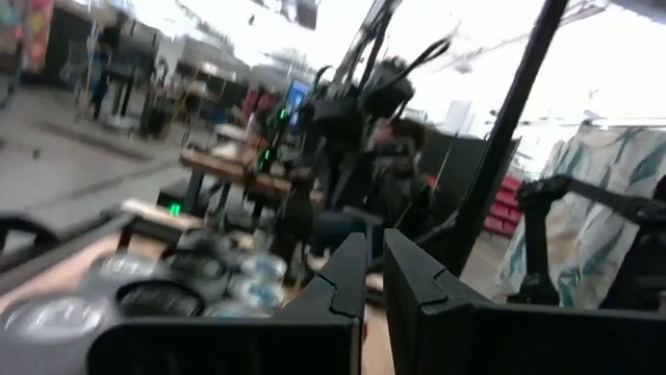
### which one is more distant the point at (205, 64) or the point at (269, 244)
The point at (205, 64).

### How much distance separates the camera from the point at (63, 190)?
Roughly 294 centimeters.

### farther from camera: the point at (194, 180) than the point at (94, 22)?
No.

### I'd like the distance from the camera to the point at (424, 333).
Roughly 6 centimeters.

